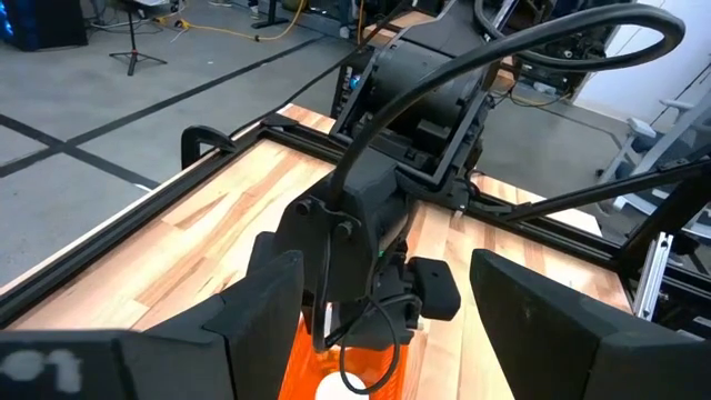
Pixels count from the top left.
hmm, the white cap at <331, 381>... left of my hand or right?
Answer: Left
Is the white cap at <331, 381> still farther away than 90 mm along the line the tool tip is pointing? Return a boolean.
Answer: True
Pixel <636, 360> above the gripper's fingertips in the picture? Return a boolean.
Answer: False
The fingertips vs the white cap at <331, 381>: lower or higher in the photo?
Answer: Higher
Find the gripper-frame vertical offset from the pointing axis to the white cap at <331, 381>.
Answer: 195 mm down
